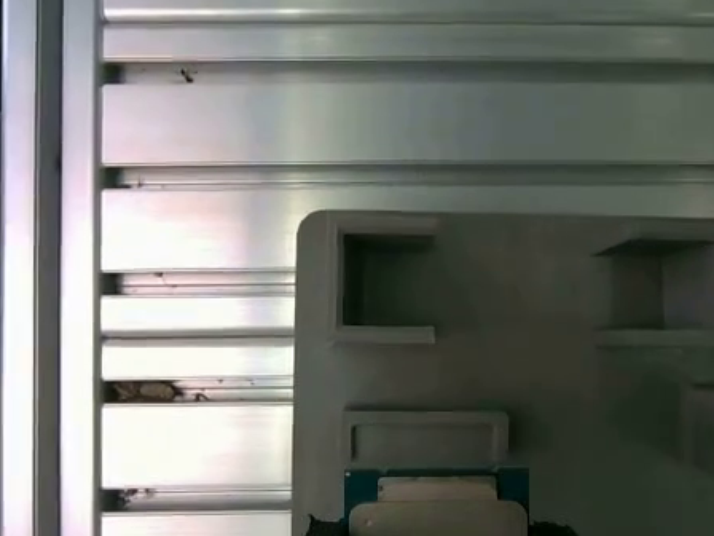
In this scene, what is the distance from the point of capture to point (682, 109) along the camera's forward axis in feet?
0.780

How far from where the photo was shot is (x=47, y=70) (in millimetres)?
250

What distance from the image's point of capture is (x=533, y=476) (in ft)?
0.728

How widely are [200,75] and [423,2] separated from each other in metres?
0.090

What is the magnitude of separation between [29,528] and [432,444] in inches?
5.98

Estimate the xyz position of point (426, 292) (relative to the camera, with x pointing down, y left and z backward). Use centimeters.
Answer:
(0.9, -2.5, -22.9)

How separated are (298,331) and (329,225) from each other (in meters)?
0.051

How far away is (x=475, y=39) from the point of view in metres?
0.244

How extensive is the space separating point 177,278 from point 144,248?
16 mm

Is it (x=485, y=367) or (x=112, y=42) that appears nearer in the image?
(x=485, y=367)

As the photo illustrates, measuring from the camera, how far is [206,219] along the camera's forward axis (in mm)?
242

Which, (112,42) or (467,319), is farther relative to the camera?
(112,42)

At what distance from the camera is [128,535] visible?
23.2 cm

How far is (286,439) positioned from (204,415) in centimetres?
3.1

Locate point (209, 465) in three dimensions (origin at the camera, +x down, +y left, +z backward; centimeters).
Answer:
(7.3, 5.4, -23.3)

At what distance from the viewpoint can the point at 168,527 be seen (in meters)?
0.232

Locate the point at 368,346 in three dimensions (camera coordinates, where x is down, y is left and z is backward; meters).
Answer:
(0.029, -0.005, -0.228)

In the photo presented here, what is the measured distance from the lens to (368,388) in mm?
226

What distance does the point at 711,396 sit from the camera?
0.206 m

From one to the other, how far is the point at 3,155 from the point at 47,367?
0.081 m
